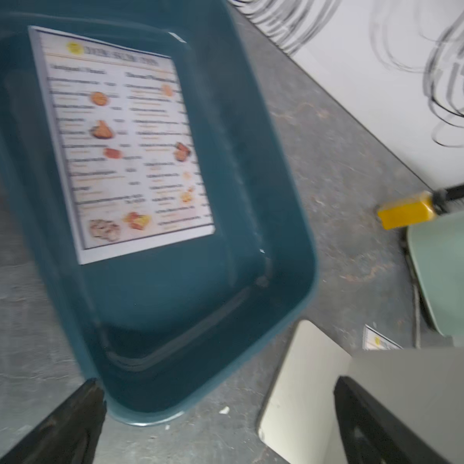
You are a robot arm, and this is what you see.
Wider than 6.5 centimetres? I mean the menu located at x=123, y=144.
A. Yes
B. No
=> A
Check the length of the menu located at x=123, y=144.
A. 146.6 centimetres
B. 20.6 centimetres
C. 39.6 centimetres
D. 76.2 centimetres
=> B
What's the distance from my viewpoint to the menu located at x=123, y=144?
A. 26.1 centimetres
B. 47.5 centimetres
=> A
